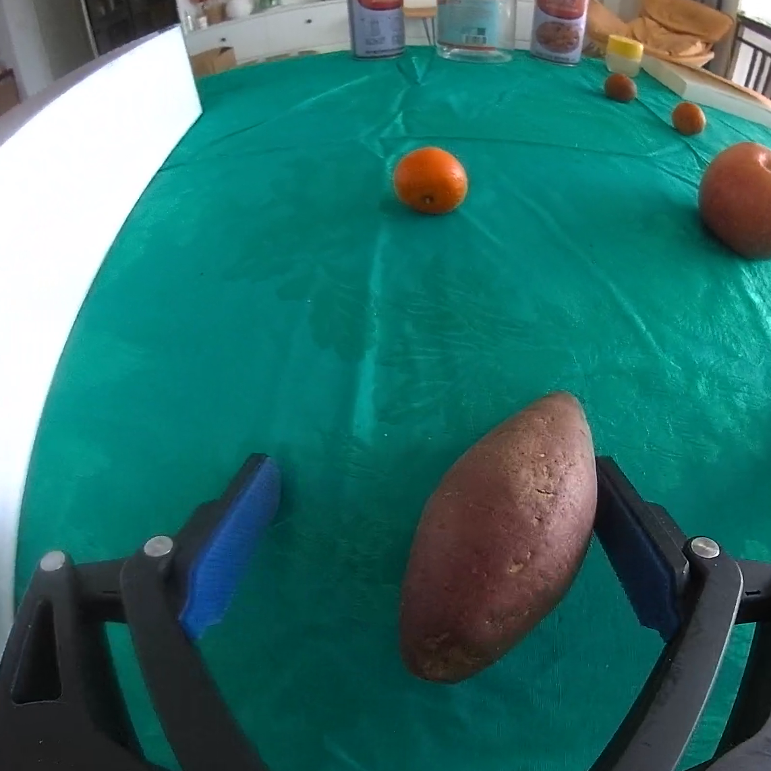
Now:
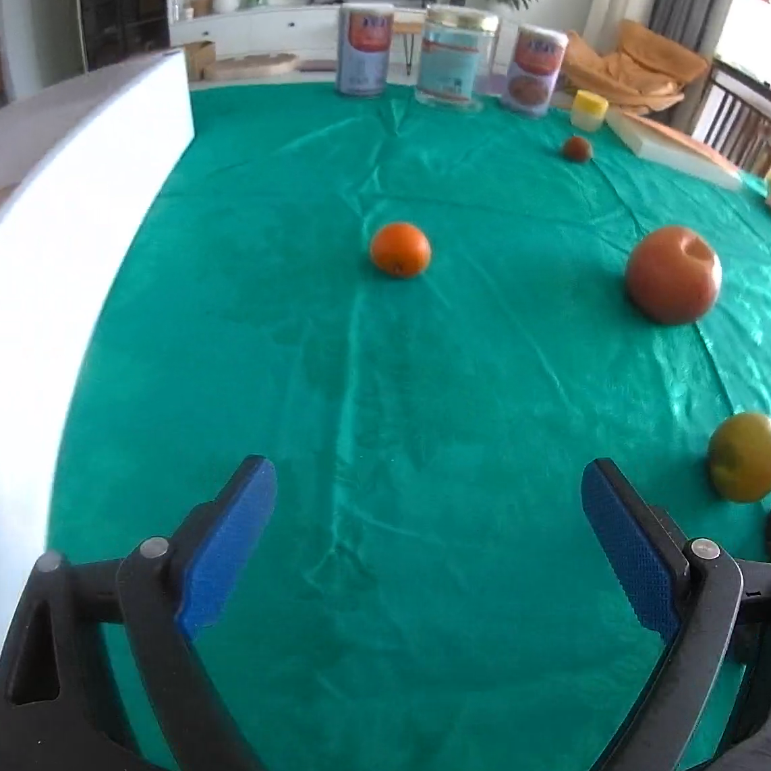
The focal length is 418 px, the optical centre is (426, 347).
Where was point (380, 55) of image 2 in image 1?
[394, 13]
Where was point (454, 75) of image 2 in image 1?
[476, 25]
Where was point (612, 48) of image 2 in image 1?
[635, 14]
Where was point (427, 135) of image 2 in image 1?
[455, 83]
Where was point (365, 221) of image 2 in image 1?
[389, 162]
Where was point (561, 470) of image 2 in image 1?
[661, 440]
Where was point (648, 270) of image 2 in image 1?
[727, 192]
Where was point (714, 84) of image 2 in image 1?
[741, 42]
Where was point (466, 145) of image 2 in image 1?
[498, 89]
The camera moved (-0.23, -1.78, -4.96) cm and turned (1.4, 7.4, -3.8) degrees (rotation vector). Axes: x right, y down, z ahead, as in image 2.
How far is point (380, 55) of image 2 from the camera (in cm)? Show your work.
In image 1: (394, 13)
Lens distortion: too large to triangulate
Depth by eye ≈ 39.5 cm
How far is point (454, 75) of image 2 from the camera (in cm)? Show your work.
In image 1: (476, 25)
Lens distortion: too large to triangulate
Depth by eye ≈ 39.8 cm
